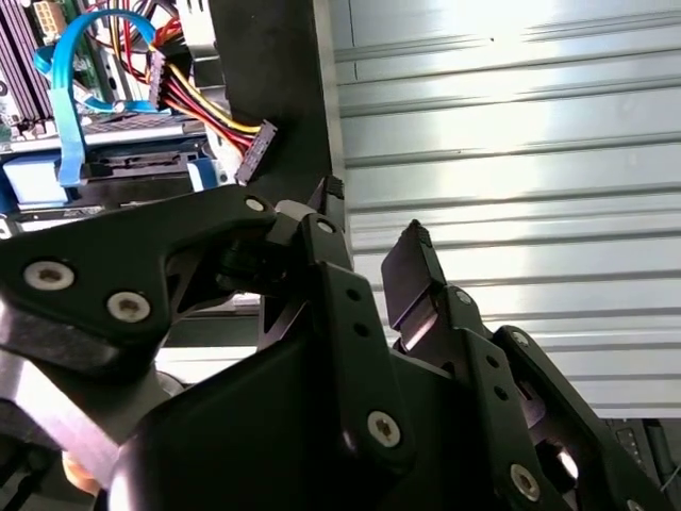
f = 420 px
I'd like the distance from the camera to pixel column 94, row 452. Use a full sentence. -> Pixel column 94, row 452 is at a depth of 0.061 m.
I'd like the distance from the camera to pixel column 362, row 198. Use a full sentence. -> Pixel column 362, row 198 is at a depth of 0.354 m.
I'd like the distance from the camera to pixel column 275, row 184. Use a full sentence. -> Pixel column 275, row 184 is at a depth of 0.169 m.
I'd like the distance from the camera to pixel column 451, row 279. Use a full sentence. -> Pixel column 451, row 279 is at a depth of 0.383 m.
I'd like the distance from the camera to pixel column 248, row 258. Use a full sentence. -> Pixel column 248, row 258 is at a depth of 0.105 m.
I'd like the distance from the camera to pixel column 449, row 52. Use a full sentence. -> Pixel column 449, row 52 is at a depth of 0.297 m.
